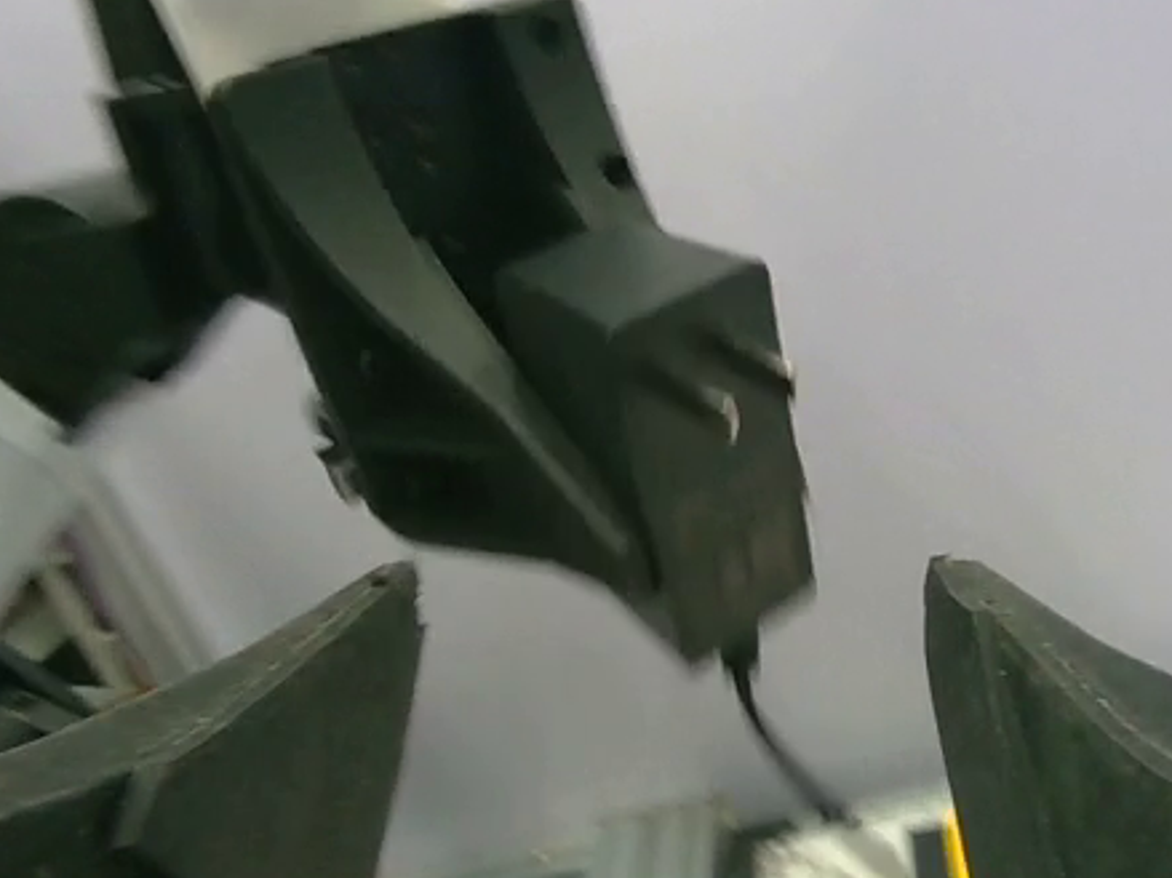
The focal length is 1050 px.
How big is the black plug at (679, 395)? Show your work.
Actual size: about 7.8 cm
Edge pixels: (598, 229), (782, 606)
Size in pixels = sqrt((782 - 598)^2 + (606 - 229)^2) = 420 px
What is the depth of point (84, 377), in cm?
30.1
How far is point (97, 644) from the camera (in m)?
0.628
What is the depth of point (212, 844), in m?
0.087
